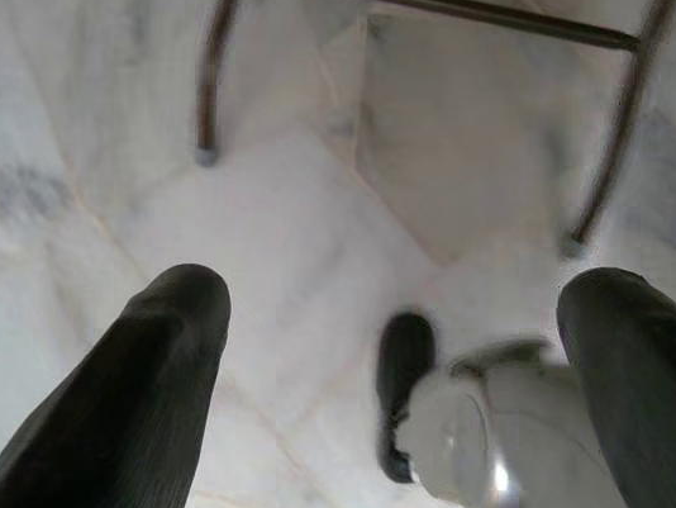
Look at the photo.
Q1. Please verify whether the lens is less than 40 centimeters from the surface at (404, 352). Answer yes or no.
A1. No.

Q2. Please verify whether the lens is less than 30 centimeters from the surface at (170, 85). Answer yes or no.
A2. No.

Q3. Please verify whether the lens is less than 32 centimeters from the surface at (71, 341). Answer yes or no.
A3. No.

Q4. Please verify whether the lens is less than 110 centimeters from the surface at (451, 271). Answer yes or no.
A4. Yes.

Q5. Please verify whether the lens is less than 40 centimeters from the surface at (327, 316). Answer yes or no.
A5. No.

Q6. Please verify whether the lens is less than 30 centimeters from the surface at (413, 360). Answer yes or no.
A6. No.

